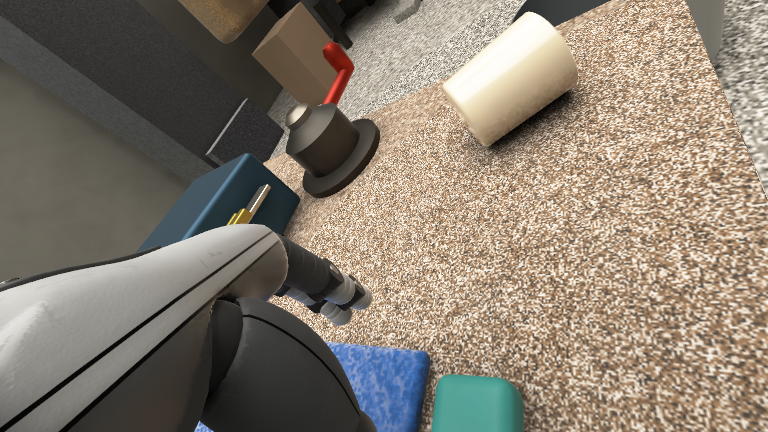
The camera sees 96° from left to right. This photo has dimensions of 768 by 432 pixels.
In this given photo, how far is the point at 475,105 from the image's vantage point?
0.304 m

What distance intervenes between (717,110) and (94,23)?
2290mm

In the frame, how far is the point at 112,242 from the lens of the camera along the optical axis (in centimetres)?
196.3

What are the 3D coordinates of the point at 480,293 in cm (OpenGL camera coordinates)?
(7.4, -6.0, -26.6)

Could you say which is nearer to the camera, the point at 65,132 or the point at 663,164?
the point at 663,164

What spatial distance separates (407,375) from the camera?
24.9 cm

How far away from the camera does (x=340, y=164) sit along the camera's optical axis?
1.618 ft

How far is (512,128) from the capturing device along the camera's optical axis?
1.076ft

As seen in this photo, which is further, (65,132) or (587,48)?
(65,132)

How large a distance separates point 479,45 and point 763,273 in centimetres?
140.7

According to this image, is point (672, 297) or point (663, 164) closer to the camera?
point (672, 297)

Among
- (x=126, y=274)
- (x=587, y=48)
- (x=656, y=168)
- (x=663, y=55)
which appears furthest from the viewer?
(x=587, y=48)

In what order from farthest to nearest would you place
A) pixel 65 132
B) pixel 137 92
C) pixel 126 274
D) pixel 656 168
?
pixel 65 132, pixel 137 92, pixel 656 168, pixel 126 274

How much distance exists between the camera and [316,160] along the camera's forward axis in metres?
0.483

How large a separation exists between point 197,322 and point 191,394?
0.042ft

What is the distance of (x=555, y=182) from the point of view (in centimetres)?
28.2

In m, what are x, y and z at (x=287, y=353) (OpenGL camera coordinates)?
(-0.022, -0.031, -0.079)

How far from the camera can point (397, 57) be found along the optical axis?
1.839 m

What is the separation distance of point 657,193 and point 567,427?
0.158 meters

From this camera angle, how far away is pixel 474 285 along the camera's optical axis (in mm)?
273

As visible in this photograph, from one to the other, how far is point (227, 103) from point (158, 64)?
0.383m

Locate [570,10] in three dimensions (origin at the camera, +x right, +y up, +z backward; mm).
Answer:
(511, 563, -949)

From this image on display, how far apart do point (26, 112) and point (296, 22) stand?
57.71 inches
